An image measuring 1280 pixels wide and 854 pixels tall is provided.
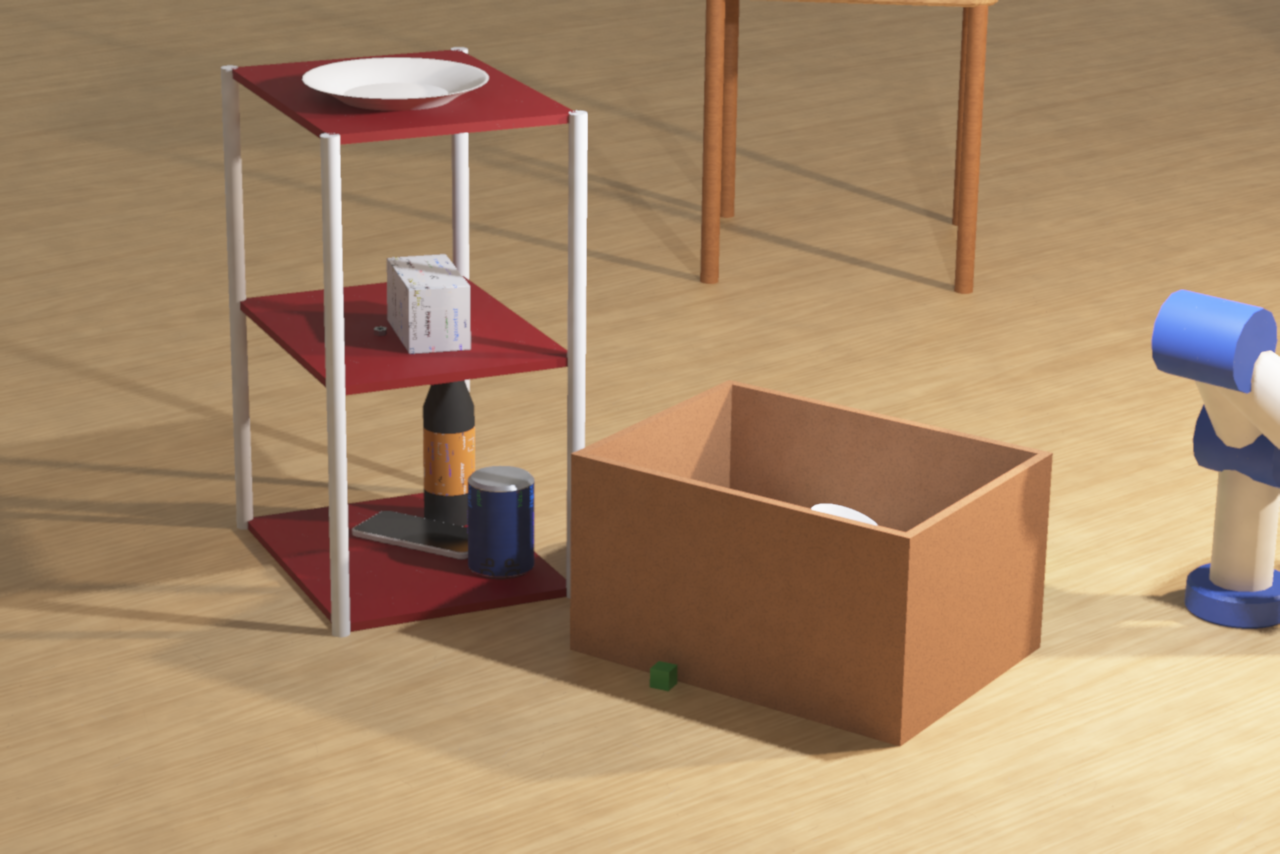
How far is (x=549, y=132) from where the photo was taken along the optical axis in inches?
206.82

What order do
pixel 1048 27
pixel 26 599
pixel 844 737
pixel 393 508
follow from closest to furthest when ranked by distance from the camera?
pixel 844 737
pixel 26 599
pixel 393 508
pixel 1048 27

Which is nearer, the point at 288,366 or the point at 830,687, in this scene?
the point at 830,687

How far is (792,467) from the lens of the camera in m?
3.203

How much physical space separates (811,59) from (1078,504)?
8.267 ft

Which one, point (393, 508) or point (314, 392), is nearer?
point (393, 508)

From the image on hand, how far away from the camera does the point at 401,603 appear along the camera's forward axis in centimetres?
315.7

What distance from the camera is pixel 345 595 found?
3082 mm

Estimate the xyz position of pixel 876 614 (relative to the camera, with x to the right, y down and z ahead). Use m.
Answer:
(0.230, 0.183, 2.834)

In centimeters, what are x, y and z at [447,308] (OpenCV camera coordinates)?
(-20.6, -12.7, 311.4)

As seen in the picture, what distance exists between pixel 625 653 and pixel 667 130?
2380 mm

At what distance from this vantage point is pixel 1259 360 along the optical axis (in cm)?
299.6

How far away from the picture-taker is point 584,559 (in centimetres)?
302.7

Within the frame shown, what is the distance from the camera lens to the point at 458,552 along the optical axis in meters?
3.278

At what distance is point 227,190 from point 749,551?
2.542 ft

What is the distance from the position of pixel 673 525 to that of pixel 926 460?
0.317 m

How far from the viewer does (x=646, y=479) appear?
2.952 metres
